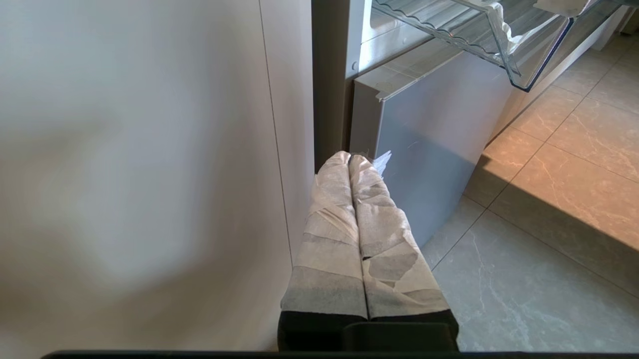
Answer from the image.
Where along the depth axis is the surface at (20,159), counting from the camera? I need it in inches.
9.3 inches
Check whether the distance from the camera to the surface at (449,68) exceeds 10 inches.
yep
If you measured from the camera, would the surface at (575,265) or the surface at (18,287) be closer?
the surface at (18,287)
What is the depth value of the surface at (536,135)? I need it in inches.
62.0 inches
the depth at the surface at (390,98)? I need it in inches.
15.9 inches
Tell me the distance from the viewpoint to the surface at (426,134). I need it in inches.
22.0 inches
